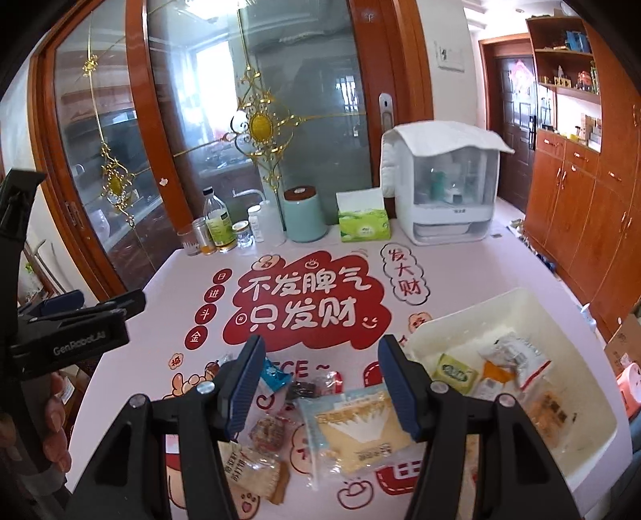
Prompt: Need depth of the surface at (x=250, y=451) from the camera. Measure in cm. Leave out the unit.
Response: 24.7

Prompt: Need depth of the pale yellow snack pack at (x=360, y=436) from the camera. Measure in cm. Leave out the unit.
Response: 24.2

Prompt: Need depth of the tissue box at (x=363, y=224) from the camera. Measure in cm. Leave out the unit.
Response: 60.4

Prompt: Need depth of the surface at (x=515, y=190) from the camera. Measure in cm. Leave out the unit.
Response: 213.5

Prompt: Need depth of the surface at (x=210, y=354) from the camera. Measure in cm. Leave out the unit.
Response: 40.9

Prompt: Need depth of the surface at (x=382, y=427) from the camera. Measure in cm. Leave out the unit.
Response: 24.7

